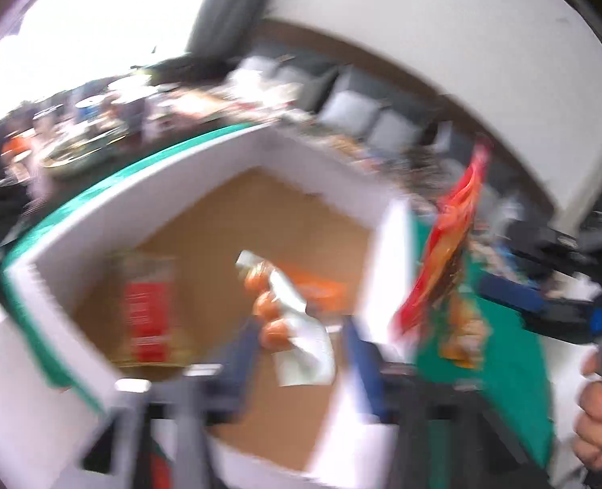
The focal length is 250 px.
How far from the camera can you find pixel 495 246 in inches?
45.58

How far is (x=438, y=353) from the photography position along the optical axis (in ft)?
1.065

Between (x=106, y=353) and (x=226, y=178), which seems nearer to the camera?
(x=106, y=353)

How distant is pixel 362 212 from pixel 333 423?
382mm

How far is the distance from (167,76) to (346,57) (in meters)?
1.034

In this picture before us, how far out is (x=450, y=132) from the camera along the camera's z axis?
1114 mm

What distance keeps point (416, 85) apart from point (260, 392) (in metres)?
1.598

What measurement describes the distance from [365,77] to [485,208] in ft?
3.379

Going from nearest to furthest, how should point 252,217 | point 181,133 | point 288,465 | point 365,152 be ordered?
point 288,465 < point 252,217 < point 181,133 < point 365,152

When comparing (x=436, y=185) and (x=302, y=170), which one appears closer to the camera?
(x=302, y=170)

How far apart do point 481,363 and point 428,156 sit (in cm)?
116.8

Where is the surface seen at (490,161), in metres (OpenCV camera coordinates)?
(1.117, -0.511, 1.088)

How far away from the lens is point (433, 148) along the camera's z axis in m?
1.170

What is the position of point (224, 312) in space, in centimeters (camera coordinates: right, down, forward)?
(-8.1, 7.2, 24.7)

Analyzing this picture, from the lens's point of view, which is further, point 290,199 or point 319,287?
point 290,199

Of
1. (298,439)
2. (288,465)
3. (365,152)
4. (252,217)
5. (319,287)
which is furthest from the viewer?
(365,152)

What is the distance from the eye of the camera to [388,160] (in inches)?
47.55

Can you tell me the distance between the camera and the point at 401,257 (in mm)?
287

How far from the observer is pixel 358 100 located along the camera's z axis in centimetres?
115.1

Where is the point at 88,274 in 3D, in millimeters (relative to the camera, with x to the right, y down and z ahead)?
(-221, 27, 185)

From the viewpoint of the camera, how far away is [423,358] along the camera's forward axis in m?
0.309

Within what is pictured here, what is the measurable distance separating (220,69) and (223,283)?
1648mm

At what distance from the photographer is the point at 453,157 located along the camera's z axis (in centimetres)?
113.9
